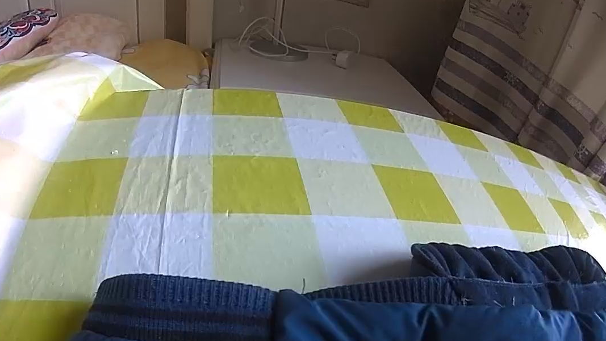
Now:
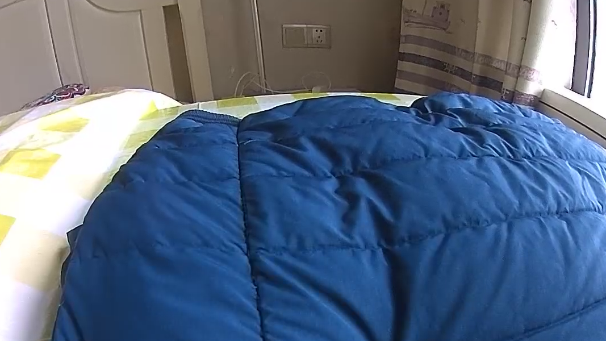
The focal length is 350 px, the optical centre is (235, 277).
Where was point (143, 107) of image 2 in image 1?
[91, 94]
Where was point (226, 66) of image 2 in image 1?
[235, 3]
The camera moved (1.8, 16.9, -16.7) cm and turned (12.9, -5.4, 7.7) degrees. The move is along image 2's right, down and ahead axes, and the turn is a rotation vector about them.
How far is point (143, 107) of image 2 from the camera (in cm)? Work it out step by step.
Same point in image 1: (91, 94)
Lens distortion: too large to triangulate
Depth by eye ≈ 45.9 cm
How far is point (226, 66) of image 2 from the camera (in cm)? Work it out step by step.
Same point in image 1: (235, 3)
Lens distortion: too large to triangulate
Depth by eye ≈ 102.6 cm
